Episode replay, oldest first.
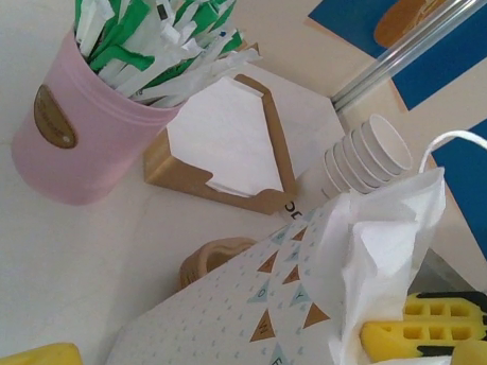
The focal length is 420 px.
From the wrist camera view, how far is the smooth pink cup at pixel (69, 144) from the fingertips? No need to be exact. Estimated at 31 centimeters.
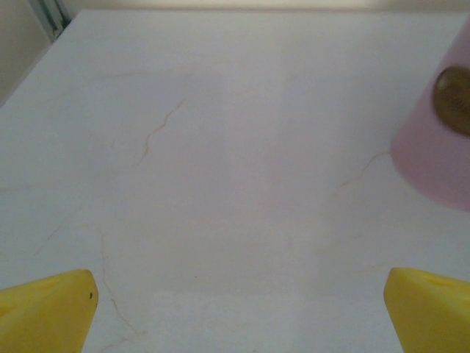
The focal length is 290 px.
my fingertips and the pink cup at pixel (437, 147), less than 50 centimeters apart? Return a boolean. true
